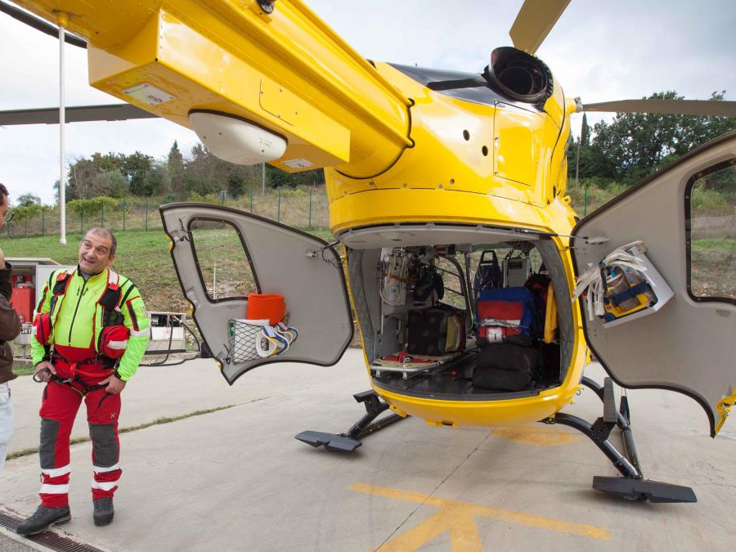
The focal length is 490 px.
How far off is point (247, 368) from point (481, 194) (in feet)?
8.08

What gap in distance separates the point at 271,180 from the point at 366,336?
2820 cm

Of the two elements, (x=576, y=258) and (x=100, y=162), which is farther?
(x=100, y=162)

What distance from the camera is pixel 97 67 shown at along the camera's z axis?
5.63 feet

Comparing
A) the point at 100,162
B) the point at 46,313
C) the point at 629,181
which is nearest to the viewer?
the point at 46,313

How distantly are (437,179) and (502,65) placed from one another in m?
1.12

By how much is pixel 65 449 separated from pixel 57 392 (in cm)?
35

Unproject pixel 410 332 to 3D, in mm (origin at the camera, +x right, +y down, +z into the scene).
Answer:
(393, 527, 4621)

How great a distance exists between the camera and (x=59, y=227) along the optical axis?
27.8 meters

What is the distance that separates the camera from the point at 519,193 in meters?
3.35

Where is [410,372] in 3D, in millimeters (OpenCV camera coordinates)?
(340, 779, 3999)

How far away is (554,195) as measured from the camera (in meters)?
4.04

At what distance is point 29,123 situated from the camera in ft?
13.5

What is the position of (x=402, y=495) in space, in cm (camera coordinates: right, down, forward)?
(25, 160, 361)

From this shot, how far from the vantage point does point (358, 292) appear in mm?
4210

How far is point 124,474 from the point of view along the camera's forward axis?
3.81 metres

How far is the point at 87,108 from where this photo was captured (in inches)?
150

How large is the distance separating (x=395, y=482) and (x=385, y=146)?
2.57m

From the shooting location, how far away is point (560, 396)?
3482 mm

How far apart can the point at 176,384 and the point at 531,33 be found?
6.47 m

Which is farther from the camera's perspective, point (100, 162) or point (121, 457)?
point (100, 162)

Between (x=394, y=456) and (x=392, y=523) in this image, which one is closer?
(x=392, y=523)

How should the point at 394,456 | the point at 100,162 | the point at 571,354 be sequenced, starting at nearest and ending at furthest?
the point at 571,354, the point at 394,456, the point at 100,162
